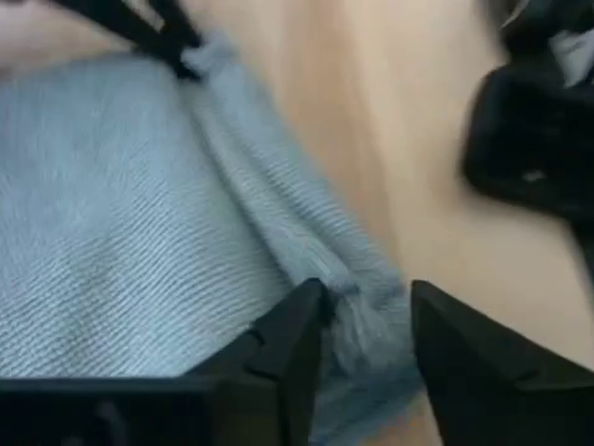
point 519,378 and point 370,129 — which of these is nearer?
point 519,378

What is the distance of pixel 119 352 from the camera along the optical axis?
0.371 ft

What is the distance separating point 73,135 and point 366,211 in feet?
0.35

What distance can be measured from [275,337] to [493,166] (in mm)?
109

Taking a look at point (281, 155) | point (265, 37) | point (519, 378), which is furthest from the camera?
point (265, 37)

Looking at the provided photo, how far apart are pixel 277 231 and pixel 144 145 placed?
0.06 m

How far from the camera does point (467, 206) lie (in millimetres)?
149

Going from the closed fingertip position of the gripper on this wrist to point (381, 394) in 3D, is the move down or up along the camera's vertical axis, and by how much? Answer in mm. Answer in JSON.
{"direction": "down", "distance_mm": 30}

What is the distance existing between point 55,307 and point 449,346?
107 millimetres

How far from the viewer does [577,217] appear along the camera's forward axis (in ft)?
0.45

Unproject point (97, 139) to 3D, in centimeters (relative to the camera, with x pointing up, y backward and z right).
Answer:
(2.9, -14.3, -6.8)

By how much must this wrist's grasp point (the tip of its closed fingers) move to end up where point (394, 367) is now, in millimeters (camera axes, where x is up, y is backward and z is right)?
(-20, 0, 7)

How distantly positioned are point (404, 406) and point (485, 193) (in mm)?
83

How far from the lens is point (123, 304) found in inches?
4.64

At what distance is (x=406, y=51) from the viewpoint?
0.18 m

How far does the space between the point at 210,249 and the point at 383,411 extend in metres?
0.07

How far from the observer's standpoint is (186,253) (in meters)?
0.12

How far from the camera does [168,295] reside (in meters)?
0.12

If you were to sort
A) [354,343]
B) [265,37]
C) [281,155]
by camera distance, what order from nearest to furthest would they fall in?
1. [354,343]
2. [281,155]
3. [265,37]

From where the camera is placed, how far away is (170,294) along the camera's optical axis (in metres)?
0.12

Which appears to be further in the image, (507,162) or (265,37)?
(265,37)

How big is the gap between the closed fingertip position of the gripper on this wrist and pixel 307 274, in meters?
0.02

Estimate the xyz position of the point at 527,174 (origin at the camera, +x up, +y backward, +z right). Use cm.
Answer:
(1.8, -13.7, 8.3)

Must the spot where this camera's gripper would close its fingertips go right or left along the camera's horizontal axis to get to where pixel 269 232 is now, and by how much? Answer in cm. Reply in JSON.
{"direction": "left", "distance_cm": 2.8}

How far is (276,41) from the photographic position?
7.11 inches

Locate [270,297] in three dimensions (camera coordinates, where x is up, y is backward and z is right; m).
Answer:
(-0.022, -0.117, -0.007)

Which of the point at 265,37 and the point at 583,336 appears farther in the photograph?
the point at 265,37
